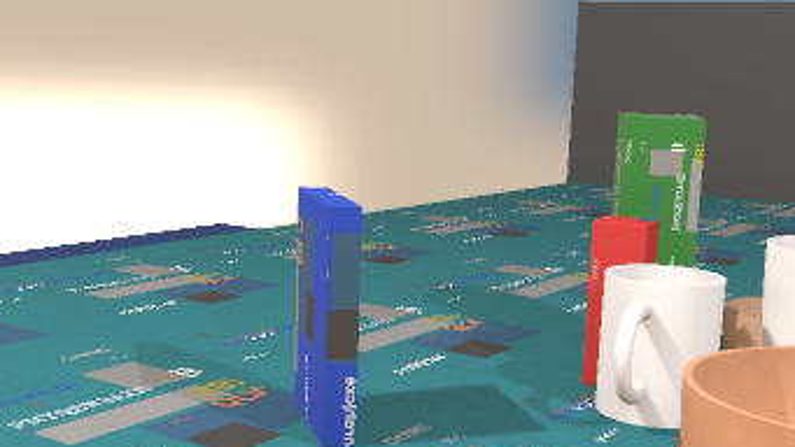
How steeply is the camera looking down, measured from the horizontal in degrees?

8

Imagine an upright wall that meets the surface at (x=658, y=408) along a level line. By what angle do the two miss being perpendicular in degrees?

90

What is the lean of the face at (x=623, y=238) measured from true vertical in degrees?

0

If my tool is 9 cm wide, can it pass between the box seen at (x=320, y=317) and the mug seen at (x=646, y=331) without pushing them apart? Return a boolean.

True

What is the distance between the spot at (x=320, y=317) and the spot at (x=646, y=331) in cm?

19

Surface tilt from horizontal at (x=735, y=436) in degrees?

88

